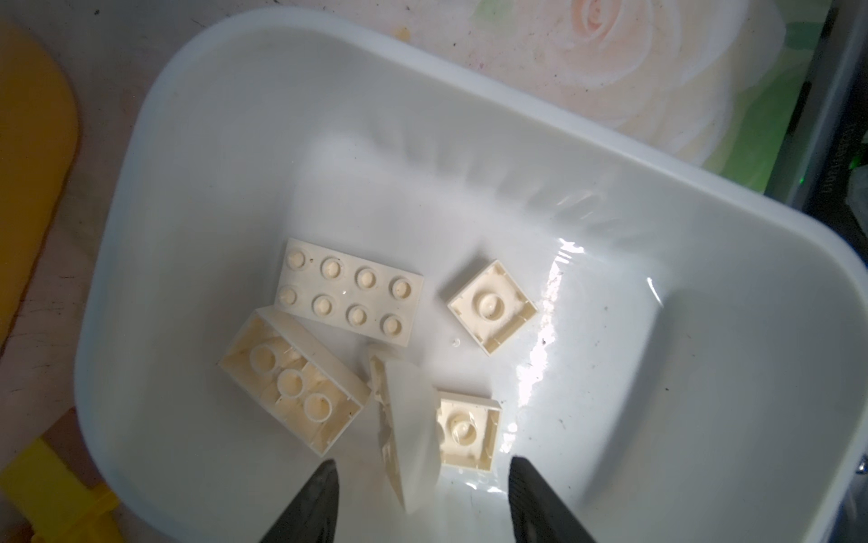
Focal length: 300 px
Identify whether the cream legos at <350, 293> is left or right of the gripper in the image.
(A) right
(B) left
B
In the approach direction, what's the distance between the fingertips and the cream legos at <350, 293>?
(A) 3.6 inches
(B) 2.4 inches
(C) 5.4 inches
B
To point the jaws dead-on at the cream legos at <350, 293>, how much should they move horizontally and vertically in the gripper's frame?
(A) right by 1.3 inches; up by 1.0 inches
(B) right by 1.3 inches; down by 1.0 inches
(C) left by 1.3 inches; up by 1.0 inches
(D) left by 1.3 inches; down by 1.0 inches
C
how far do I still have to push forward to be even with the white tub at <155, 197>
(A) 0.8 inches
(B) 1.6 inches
B
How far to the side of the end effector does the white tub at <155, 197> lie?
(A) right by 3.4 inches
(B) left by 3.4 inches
B
